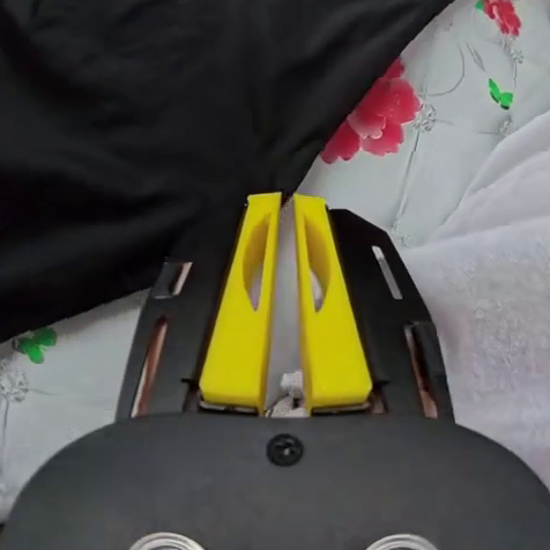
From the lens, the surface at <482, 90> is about 252 mm away.
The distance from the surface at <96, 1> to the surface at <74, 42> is 35 mm.
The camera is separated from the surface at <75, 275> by 191 mm.
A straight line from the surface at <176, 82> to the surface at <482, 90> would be 295 mm long.
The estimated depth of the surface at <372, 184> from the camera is 236 mm.
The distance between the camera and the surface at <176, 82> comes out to 185 mm.
